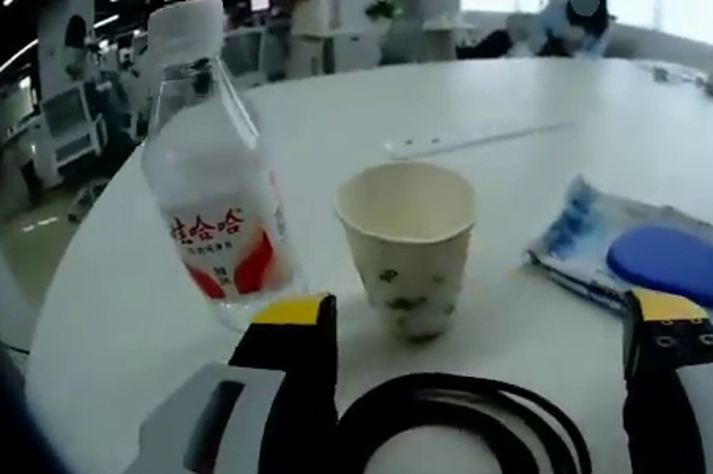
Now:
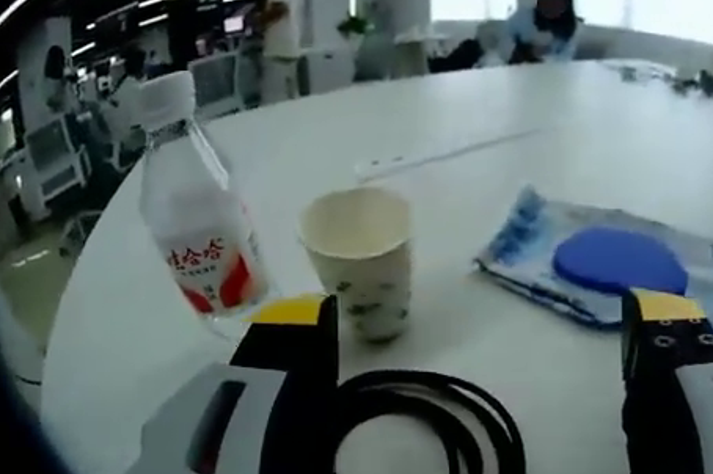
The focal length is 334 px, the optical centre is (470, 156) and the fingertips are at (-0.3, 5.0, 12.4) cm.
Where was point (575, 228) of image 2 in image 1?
[628, 224]
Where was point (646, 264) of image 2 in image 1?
[696, 265]
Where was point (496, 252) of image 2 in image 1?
[550, 244]
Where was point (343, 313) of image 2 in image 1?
[362, 310]
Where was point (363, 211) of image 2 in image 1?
[409, 189]
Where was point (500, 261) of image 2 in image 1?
[553, 254]
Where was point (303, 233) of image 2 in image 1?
[342, 210]
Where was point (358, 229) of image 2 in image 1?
[405, 210]
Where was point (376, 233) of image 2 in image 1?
[427, 215]
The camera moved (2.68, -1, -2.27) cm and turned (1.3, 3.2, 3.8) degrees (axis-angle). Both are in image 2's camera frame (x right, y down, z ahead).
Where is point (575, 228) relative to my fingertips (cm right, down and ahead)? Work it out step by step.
Same point in image 1: (628, 224)
Lens distortion: too large to triangulate
Estimated depth ≈ 28.1 cm
Right of the camera ≈ 9.3 cm
Down from the camera ≈ 6.4 cm
From the fingertips = (right, down, depth) − fingertips = (9.3, 6.4, 28.1) − (-0.3, 5.0, 12.4) = (9.6, 1.4, 15.7) cm
Is that point where the fingertips would close? no
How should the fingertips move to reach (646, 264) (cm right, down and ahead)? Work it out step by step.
Same point in image 1: (696, 265)
Lens distortion: too large to triangulate
Estimated depth ≈ 22.7 cm
Right of the camera ≈ 13.8 cm
Down from the camera ≈ 8.5 cm
From the fingertips = (right, down, depth) − fingertips = (13.8, 8.5, 22.7) − (-0.3, 5.0, 12.4) = (14.1, 3.5, 10.3) cm
Is that point where the fingertips would close? no
